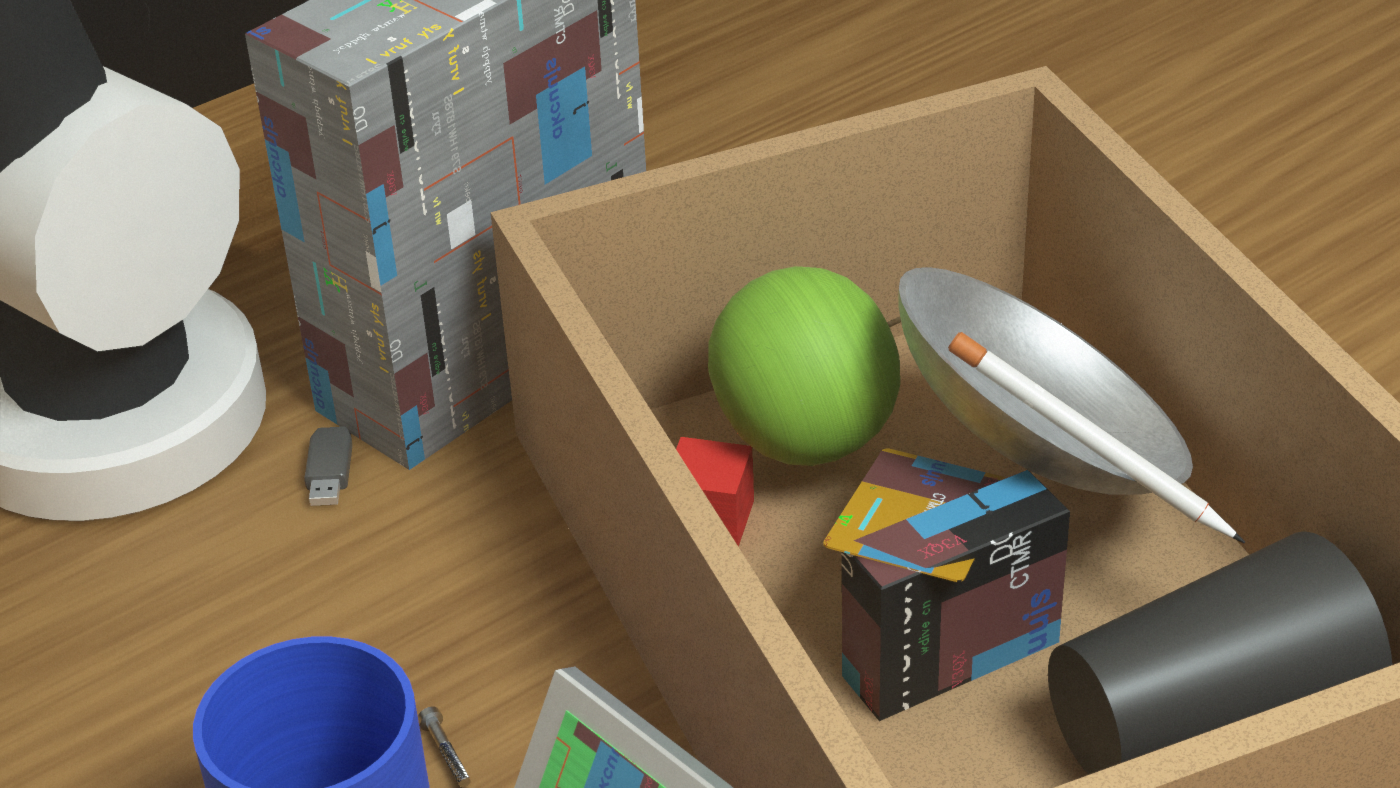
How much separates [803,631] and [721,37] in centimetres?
46.9

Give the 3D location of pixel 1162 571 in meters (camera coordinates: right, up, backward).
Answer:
(0.188, -0.072, -0.945)

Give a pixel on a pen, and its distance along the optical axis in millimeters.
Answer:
(1088,434), 864 millimeters

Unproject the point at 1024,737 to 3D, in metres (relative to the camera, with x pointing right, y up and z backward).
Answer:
(0.123, -0.130, -0.878)

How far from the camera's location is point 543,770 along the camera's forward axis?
674mm

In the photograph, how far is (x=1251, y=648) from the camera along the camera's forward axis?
2.696ft

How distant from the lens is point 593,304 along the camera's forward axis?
99.0 cm

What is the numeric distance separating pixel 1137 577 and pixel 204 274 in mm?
408

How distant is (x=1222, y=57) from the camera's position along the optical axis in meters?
1.255

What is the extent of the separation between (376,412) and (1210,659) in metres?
0.383

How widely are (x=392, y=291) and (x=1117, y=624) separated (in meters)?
0.328

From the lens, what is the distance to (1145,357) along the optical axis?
98.8cm

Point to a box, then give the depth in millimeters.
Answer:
(946, 620), 871 millimeters

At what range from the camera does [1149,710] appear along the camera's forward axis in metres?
0.813

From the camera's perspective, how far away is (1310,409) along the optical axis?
874 millimetres

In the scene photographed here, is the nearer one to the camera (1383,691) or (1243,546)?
(1383,691)

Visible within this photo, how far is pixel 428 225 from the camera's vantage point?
959 mm

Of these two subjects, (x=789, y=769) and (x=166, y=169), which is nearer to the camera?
(x=789, y=769)

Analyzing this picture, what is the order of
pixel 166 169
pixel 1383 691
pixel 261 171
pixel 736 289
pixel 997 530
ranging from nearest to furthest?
pixel 1383 691 < pixel 997 530 < pixel 166 169 < pixel 736 289 < pixel 261 171
